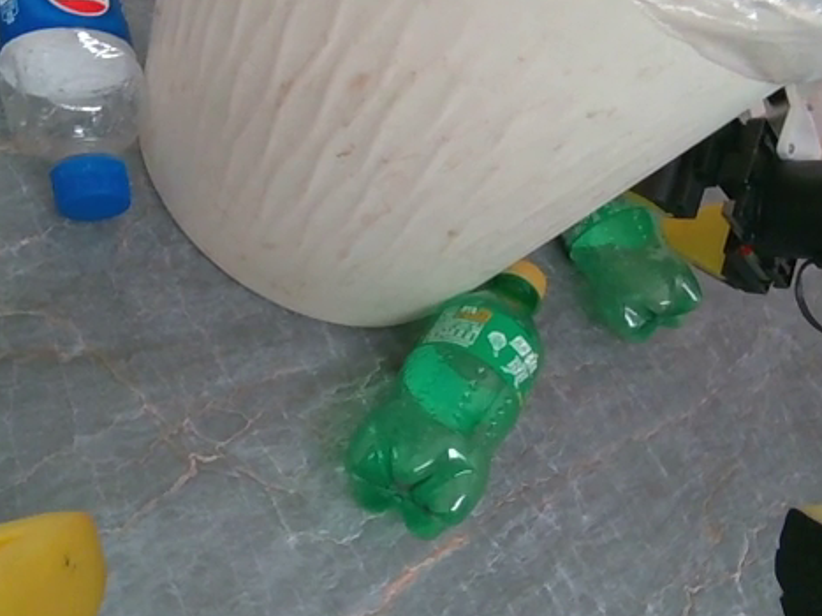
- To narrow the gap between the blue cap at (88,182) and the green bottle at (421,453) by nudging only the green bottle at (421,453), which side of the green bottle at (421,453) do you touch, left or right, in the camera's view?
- right
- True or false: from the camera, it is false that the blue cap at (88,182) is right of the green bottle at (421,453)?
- true
